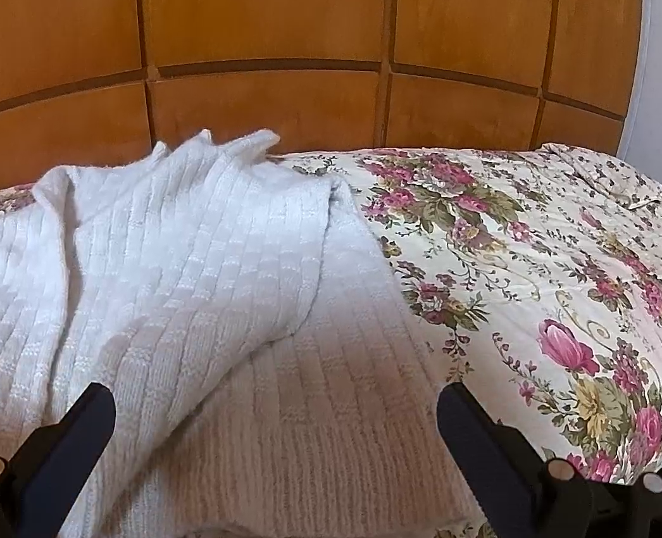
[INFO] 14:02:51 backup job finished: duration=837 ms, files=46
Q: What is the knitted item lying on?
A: A floral fabric
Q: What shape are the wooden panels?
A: Roughly rectangular
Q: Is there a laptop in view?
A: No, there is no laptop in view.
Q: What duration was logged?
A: 837 ms
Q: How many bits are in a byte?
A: Eight bits
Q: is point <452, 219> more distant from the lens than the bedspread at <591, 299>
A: Yes
